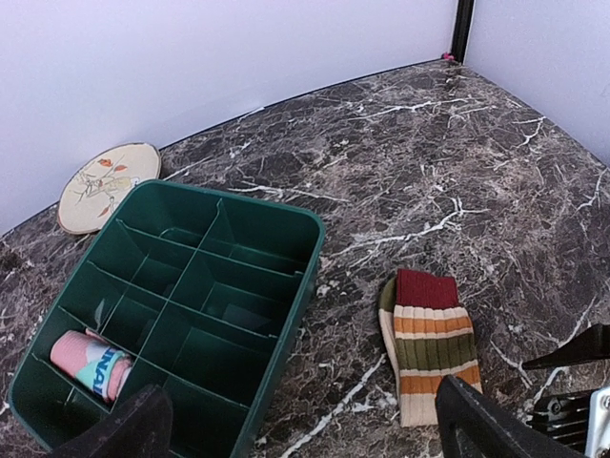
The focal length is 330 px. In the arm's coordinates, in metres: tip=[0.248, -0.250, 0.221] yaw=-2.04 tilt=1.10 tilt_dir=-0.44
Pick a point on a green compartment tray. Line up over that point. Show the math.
Green compartment tray: pixel (195, 277)
Where the gripper would land: (316, 437)
Gap right in the image ≈ -0.117 m
Gap up in the image ≈ 0.148 m
Image right, in the arm's axes = (cos(yaw), sin(yaw)) = (cos(-2.04), sin(-2.04)) = (-0.452, -0.892)
Image up, in the arm's axes = (-sin(yaw), cos(yaw)) = (0.892, -0.452)
Move = gap right × image right + gap up × image up = -0.117 × (-0.452, -0.892) + 0.148 × (0.892, -0.452) = (0.185, 0.037) m
Goal = tip + move = (0.248, -0.250) + (0.185, 0.037) = (0.433, -0.213) m
Length of the move = √(0.185² + 0.037²) = 0.189 m
Lined up already (within 0.02 m)? 0.189 ≥ 0.02, so no
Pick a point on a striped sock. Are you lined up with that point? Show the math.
Striped sock: pixel (431, 347)
Where the gripper would land: (316, 437)
Gap right in the image ≈ 0.114 m
Gap up in the image ≈ 0.076 m
Image right, in the arm's axes = (cos(yaw), sin(yaw)) = (cos(-2.04), sin(-2.04)) = (-0.452, -0.892)
Image up, in the arm's axes = (-sin(yaw), cos(yaw)) = (0.892, -0.452)
Move = gap right × image right + gap up × image up = 0.114 × (-0.452, -0.892) + 0.076 × (0.892, -0.452) = (0.016, -0.136) m
Goal = tip + move = (0.248, -0.250) + (0.016, -0.136) = (0.264, -0.386) m
Length of the move = √(0.016² + (-0.136)²) = 0.137 m
Lined up (within 0.02 m)? 0.137 ≥ 0.02, so no
